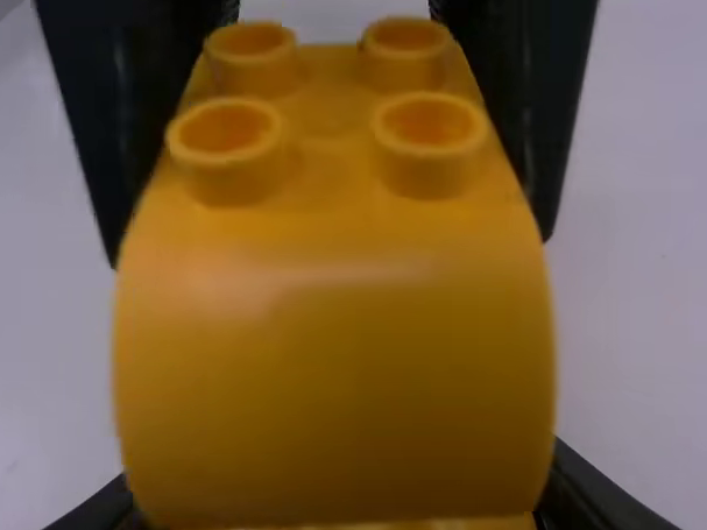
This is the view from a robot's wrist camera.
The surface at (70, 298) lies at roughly 13.7 centimeters from the camera.
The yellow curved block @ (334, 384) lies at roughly 3.6 centimeters from the camera.
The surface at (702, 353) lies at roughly 11.1 centimeters from the camera.
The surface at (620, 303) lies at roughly 12.1 centimeters from the camera.
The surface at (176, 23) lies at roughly 5.0 centimeters from the camera.
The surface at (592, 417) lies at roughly 10.3 centimeters from the camera.
